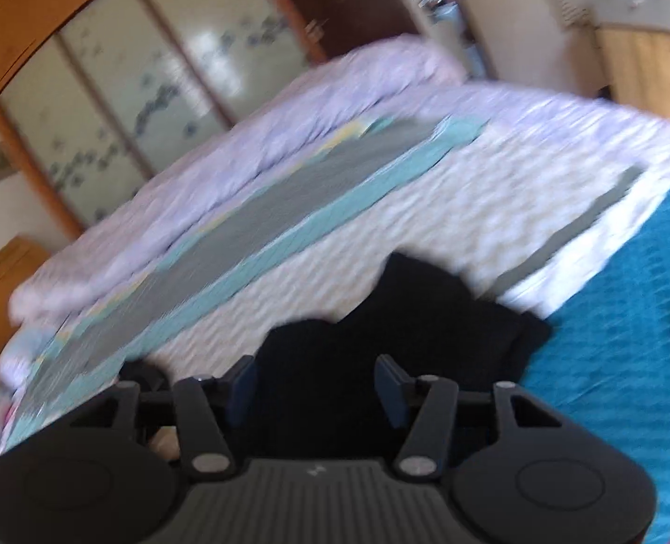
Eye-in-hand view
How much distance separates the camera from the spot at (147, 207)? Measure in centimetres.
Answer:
About 117.2 centimetres
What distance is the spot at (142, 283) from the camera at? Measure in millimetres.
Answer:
About 841 millimetres
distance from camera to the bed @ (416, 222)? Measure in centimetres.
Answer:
About 44.9 centimetres
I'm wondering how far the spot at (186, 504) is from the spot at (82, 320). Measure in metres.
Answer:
About 1.116 metres
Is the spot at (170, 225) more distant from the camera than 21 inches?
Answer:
Yes
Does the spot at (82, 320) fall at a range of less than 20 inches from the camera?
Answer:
No
